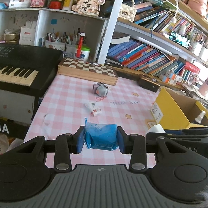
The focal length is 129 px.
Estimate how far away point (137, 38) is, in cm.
68.7
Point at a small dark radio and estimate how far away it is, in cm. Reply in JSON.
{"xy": [148, 84], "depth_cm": 70.1}
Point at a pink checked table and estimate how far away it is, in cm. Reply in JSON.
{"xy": [73, 108], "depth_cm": 40.6}
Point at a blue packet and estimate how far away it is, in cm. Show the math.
Location: (101, 136)
Endpoints: (100, 149), (102, 123)
Apparent size = sqrt((102 - 100)^2 + (149 - 123)^2) = 26 px
Actual size: about 2.9 cm
Depth = focal length * actual size / apparent size = 129 * 2.9 / 26 = 14.4 cm
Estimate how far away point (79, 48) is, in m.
0.669
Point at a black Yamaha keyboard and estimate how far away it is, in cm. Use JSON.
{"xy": [1, 65], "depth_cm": 46.6}
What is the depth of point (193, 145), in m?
0.107
